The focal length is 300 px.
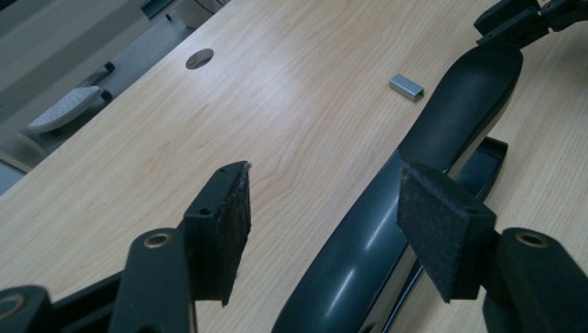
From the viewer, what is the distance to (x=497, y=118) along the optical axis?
0.522 ft

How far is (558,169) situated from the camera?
218mm

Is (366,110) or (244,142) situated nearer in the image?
(366,110)

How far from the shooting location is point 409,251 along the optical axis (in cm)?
14.5

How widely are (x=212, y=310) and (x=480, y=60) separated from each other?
25.1 centimetres

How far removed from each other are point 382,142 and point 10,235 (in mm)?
453

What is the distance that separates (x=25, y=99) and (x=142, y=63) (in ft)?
2.567

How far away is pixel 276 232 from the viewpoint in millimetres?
260

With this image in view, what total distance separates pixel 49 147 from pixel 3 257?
5.204 feet

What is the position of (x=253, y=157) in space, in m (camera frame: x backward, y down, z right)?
(-0.318, -0.009, -0.044)

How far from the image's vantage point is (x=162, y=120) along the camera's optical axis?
406 mm

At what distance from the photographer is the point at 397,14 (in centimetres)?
37.9

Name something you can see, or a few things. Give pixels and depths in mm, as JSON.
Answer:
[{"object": "black stapler", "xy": [379, 204], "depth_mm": 148}]

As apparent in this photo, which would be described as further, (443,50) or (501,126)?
(443,50)

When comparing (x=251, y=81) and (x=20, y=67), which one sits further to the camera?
(x=20, y=67)

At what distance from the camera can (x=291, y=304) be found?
5.62 inches

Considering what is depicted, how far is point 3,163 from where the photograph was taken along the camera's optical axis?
1124 mm

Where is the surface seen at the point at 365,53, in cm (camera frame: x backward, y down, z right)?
(-35.6, -13.4, 8.4)
